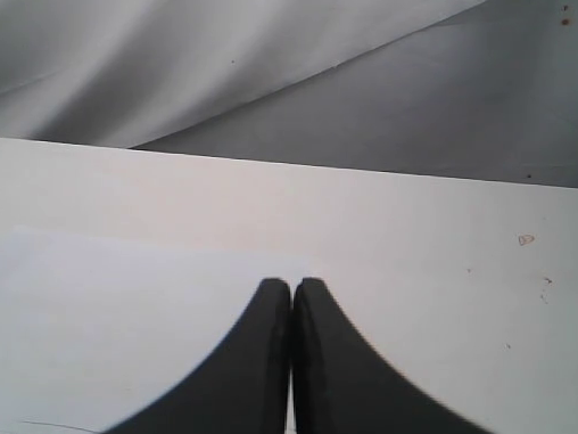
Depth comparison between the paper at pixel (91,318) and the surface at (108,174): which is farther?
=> surface at (108,174)
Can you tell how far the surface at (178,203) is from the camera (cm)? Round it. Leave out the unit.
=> 63
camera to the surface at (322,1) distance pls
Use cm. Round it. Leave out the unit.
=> 84
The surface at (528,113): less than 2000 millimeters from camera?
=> yes
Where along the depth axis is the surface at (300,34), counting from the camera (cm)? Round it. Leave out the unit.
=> 88
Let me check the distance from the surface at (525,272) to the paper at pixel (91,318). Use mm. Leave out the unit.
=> 360
